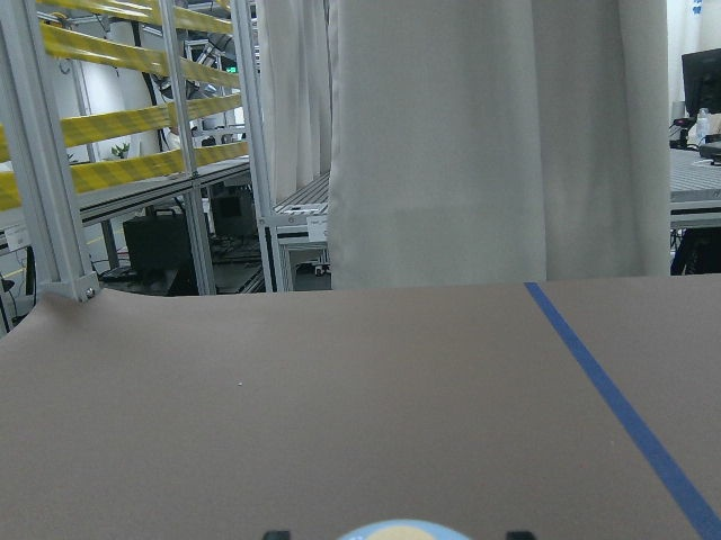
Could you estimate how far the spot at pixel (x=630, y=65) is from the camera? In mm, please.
861 millimetres.
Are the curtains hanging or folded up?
Hanging down
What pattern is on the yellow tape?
Diagonal stripes
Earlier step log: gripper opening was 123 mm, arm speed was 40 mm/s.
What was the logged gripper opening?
123 mm
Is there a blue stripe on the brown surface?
Yes, there is.
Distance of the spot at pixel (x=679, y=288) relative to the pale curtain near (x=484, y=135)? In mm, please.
598 millimetres.
